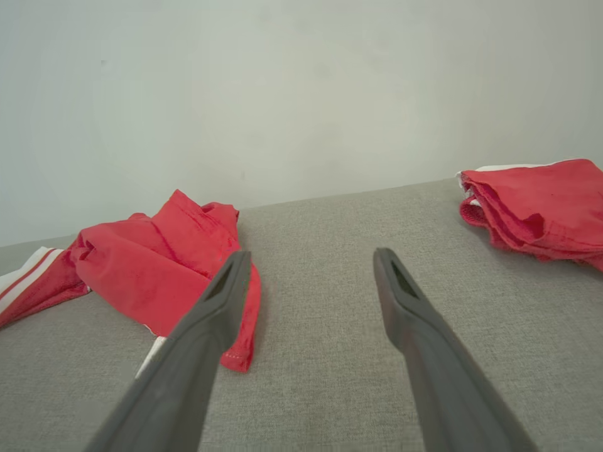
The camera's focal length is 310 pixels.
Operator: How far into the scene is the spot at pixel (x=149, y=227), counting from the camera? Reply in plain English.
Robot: Looking through the camera, the spot at pixel (x=149, y=227) is about 323 millimeters away.
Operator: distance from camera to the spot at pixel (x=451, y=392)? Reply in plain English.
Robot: The spot at pixel (x=451, y=392) appears at a camera distance of 61 millimeters.
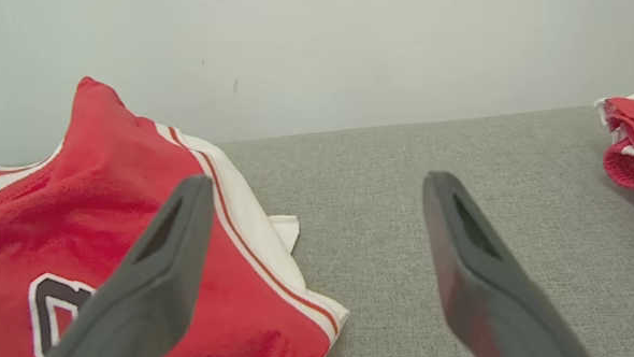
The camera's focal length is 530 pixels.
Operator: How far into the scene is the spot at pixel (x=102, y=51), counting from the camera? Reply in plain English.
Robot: Looking through the camera, the spot at pixel (x=102, y=51) is about 633 millimeters away.
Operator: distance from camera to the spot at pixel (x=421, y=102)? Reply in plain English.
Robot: The spot at pixel (x=421, y=102) appears at a camera distance of 636 millimeters.
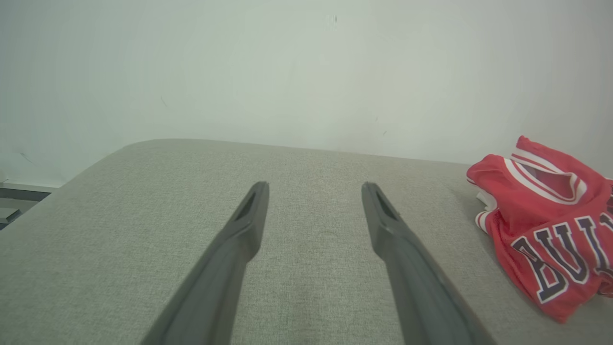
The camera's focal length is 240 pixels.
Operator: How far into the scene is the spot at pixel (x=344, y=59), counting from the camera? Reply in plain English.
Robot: Looking through the camera, the spot at pixel (x=344, y=59) is about 554 millimeters away.
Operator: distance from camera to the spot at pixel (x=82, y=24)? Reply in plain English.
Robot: The spot at pixel (x=82, y=24) appears at a camera distance of 500 millimeters.
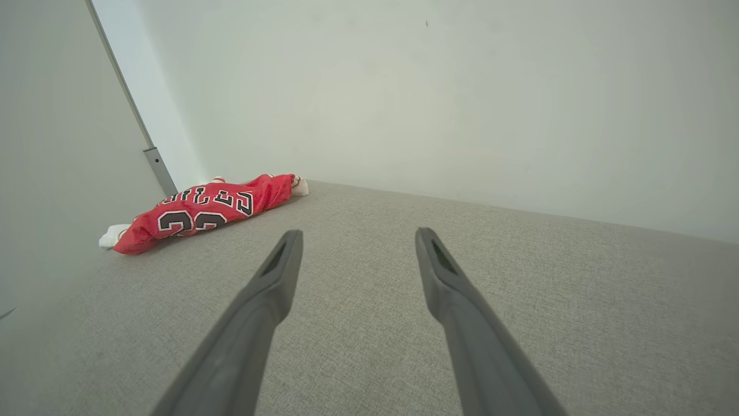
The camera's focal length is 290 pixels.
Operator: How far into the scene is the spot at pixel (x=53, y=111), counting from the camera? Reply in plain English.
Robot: Looking through the camera, the spot at pixel (x=53, y=111) is about 776 millimeters away.
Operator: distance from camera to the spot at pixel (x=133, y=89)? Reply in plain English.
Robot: The spot at pixel (x=133, y=89) appears at a camera distance of 946 millimeters.
